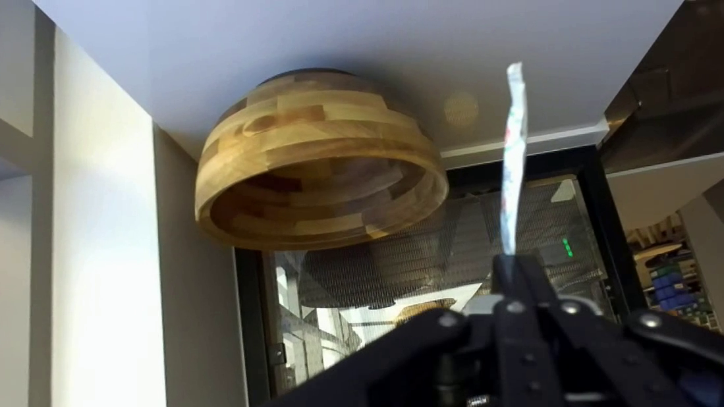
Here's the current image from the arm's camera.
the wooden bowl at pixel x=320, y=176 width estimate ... 247 mm.
